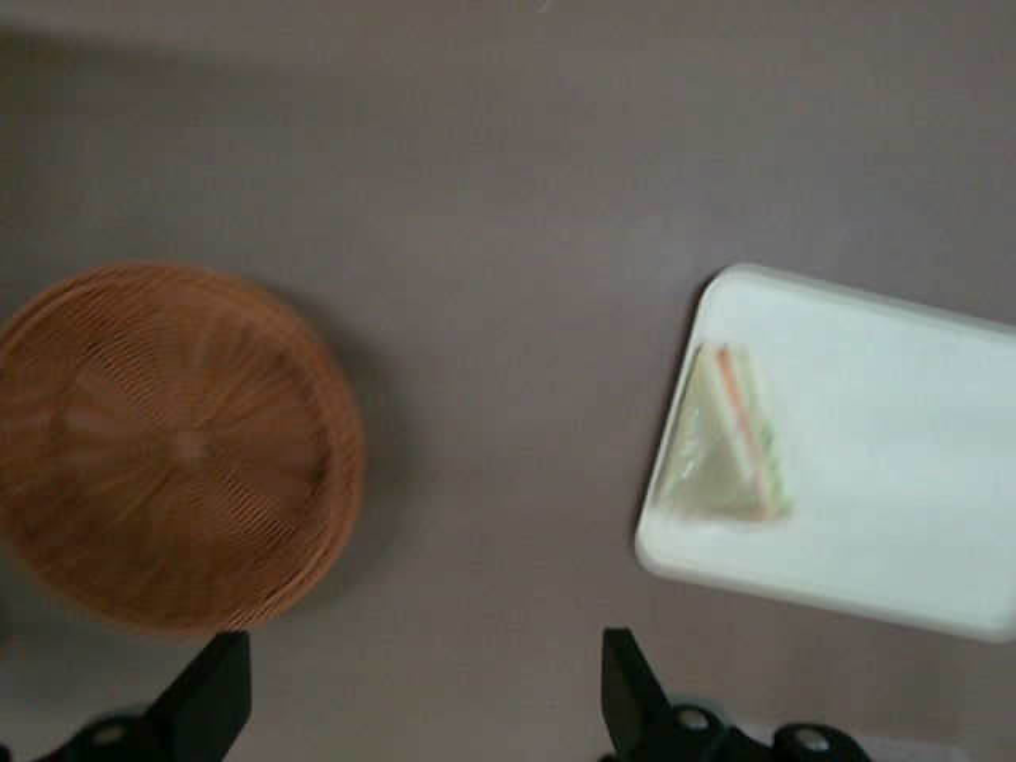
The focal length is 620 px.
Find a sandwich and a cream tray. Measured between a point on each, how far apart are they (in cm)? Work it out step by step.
Sandwich: at (731, 437), depth ≈ 52.2 cm
Cream tray: at (905, 461), depth ≈ 53.1 cm
Offset across the image ≈ 15.7 cm
Depth offset = 53.1 - 52.2 = 0.9 cm
Distance = √(offset across the image² + depth offset²) = √(15.7² + 0.9²) = 15.7 cm
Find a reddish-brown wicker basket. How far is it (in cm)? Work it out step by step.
Location: (177, 446)
Edge pixels: (182, 267), (182, 634)
Apparent span = 634 - 267 = 367 px
Real span ≈ 28.2 cm
Distance from the camera = focal length × real span / apparent span = 620 × 28.2 / 367 = 47.6 cm
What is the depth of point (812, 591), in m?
0.543
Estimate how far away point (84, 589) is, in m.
0.478
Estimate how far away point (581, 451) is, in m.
0.521
